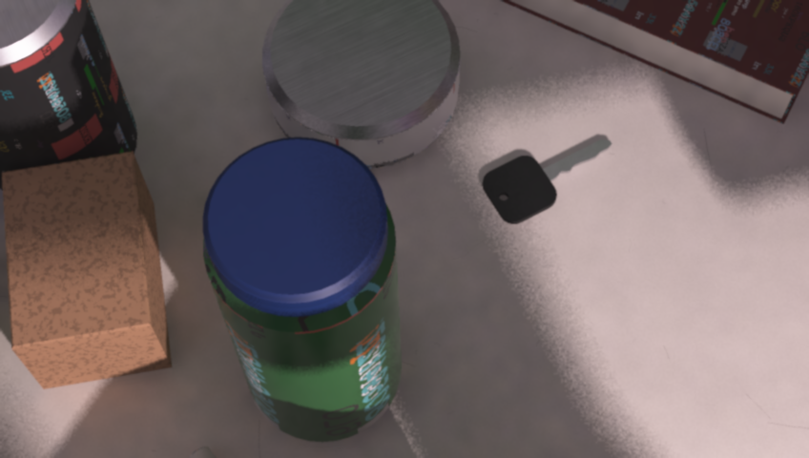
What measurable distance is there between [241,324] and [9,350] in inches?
6.54

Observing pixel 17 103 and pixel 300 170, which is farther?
pixel 17 103

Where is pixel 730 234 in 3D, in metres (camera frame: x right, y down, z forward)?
(0.138, 0.002, 0.576)

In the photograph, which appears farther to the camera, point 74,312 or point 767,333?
point 767,333

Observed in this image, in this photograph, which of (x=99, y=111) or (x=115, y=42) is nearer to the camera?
(x=99, y=111)

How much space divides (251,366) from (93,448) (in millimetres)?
102

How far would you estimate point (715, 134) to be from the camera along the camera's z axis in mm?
596

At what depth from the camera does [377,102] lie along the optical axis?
565 millimetres

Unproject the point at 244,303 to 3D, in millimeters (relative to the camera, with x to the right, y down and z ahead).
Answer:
(-50, 23, 425)

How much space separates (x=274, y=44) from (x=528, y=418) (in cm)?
19.0

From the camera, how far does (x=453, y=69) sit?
57.4 centimetres

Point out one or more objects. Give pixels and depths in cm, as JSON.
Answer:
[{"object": "can", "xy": [363, 74], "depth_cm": 57.1}, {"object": "box", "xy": [84, 271], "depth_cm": 51.9}]

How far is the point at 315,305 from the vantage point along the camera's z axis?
0.413m

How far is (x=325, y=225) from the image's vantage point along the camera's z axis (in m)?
0.417

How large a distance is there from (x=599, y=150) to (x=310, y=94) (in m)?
0.129

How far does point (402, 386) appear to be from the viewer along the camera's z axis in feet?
1.800

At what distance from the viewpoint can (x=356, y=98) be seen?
0.566 meters

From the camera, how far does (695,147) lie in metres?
0.594
